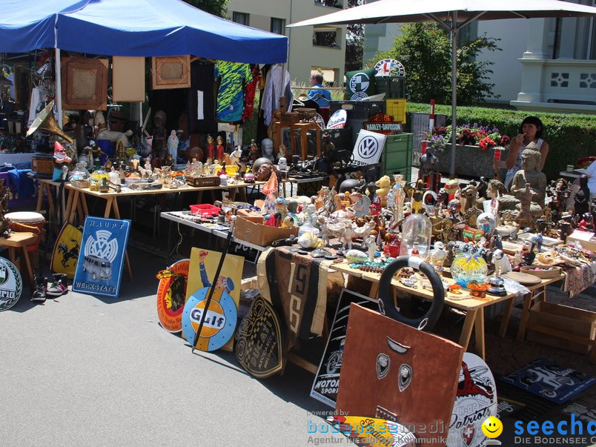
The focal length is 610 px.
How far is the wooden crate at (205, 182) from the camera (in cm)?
660.5
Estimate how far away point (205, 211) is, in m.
5.422
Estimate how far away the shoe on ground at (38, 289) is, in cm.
516.0
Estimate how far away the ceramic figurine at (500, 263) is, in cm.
371.5
